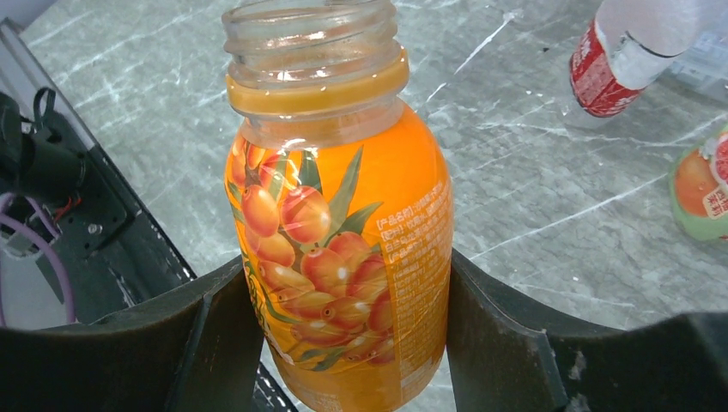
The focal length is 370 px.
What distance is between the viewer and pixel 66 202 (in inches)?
16.19

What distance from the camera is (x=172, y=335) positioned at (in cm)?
7.2

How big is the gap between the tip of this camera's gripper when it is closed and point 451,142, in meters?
0.243

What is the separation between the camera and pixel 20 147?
0.337 metres

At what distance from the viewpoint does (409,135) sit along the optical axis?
0.084 meters

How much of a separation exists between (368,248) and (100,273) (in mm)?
432

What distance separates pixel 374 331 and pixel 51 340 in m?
0.061

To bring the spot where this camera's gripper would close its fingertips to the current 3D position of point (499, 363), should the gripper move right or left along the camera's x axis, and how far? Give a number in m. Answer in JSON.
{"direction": "right", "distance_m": 0.033}

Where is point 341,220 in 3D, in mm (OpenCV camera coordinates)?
(-6, 3, 75)

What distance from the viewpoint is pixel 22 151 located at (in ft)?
1.161

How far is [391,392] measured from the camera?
0.365 ft

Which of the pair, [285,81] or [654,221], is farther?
[654,221]

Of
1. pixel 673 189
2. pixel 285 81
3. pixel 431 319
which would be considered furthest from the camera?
pixel 673 189

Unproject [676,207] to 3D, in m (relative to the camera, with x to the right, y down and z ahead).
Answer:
(0.251, 0.002, 0.302)

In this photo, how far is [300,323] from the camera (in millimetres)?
86

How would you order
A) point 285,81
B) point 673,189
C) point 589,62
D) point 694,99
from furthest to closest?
1. point 694,99
2. point 673,189
3. point 589,62
4. point 285,81

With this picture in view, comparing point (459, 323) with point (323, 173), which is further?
point (459, 323)

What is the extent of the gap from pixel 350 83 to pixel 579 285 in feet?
1.022

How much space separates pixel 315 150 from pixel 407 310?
1.73 inches

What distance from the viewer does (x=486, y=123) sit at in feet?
1.188

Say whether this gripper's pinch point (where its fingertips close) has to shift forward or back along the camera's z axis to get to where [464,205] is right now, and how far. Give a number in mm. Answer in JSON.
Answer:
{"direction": "forward", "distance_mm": 196}

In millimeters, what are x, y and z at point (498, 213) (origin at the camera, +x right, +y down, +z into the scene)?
(116, 8, 338)

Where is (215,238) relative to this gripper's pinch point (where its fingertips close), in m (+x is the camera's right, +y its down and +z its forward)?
(-0.154, 0.016, 0.234)

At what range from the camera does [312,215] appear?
0.245 feet
